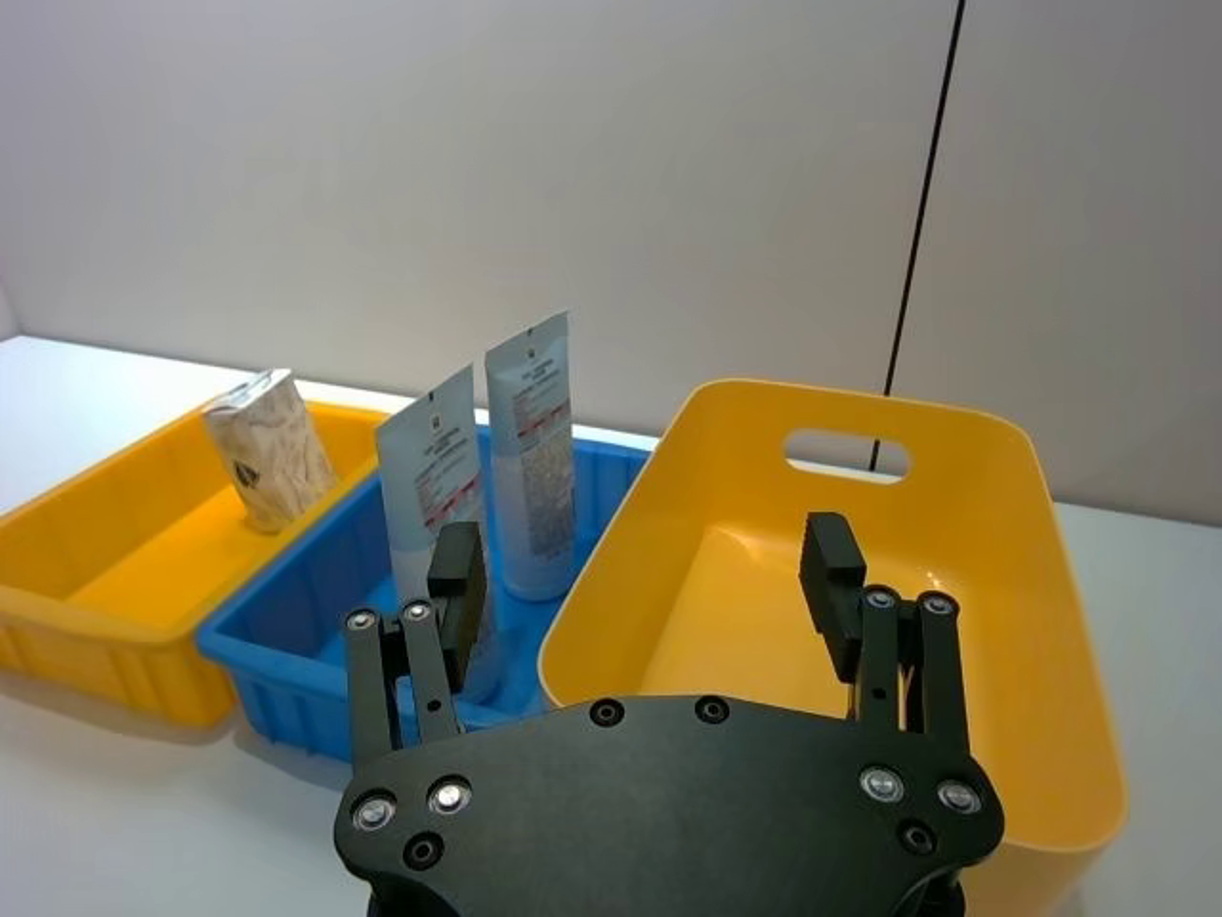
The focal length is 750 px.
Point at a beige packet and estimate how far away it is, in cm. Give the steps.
Position in the image: (268, 449)
Endpoints: (228, 471), (316, 430)
Size in the image = √((316 - 228)² + (471 - 430)²) = 97 px
Physical size ≈ 6.2 cm
Distance from the camera = focal length · physical size / size in the image = 750 · 6.2 / 97 = 47.9 cm
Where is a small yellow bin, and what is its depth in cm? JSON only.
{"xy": [96, 572], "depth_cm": 49.0}
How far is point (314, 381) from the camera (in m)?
0.79
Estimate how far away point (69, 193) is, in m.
0.75
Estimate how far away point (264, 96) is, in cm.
63.5
